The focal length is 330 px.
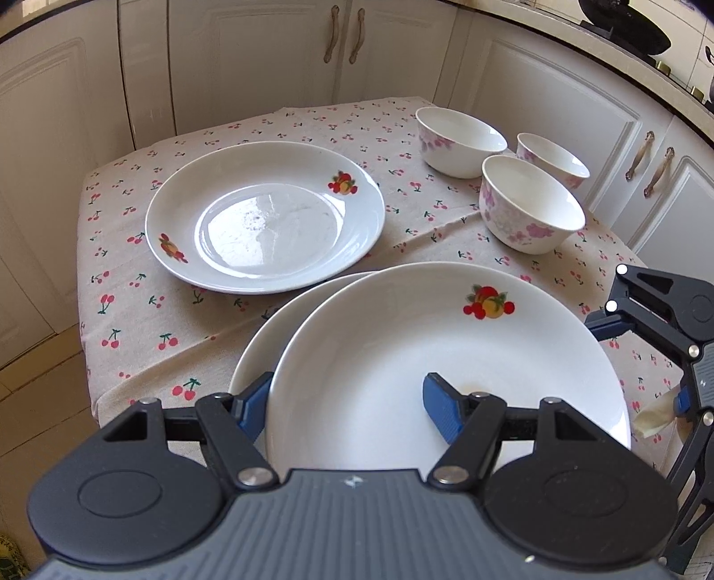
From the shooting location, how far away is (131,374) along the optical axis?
0.167 metres

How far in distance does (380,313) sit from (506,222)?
0.515 ft

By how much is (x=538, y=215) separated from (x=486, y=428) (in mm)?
302

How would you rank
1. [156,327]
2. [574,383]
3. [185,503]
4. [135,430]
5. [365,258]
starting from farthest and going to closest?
[365,258] > [156,327] > [574,383] > [135,430] > [185,503]

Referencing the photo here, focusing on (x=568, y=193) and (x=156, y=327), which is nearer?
(x=156, y=327)

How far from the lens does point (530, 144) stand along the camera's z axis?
1.246ft

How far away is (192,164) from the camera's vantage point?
249 millimetres

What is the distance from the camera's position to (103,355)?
0.554 feet

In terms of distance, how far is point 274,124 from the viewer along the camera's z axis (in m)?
0.374

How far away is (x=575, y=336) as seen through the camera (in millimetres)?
160

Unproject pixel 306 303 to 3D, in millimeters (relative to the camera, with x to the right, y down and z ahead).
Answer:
(-25, 2, 177)

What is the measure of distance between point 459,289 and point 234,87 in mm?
613

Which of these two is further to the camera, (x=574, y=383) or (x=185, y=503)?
(x=574, y=383)

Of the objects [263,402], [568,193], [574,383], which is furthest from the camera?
[568,193]

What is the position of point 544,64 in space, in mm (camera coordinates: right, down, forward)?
(470, -579, 565)

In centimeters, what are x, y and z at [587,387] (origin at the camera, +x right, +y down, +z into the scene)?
(13.0, 4.9, 14.8)

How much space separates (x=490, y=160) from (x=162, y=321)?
30.7cm

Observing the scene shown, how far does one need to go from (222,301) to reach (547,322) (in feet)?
0.668

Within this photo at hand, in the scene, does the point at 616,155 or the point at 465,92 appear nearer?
the point at 616,155

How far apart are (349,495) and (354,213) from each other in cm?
23.3

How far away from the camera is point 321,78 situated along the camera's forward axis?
24.77 inches

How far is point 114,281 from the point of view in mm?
204

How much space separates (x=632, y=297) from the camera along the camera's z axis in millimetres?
156
